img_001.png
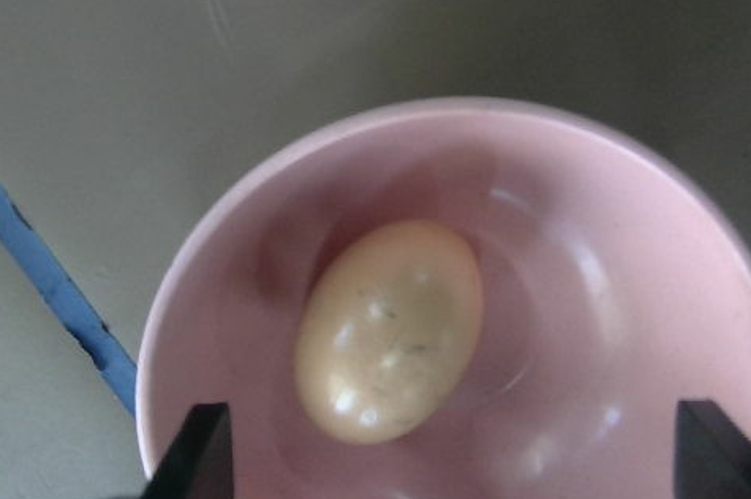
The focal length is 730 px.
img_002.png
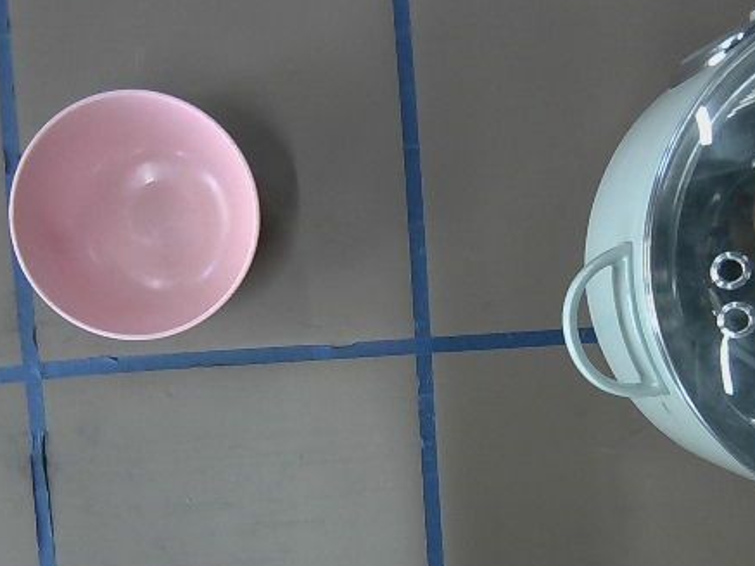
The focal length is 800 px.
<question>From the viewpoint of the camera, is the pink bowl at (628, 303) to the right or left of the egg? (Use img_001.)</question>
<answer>right</answer>
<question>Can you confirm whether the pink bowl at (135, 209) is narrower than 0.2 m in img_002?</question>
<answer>yep</answer>
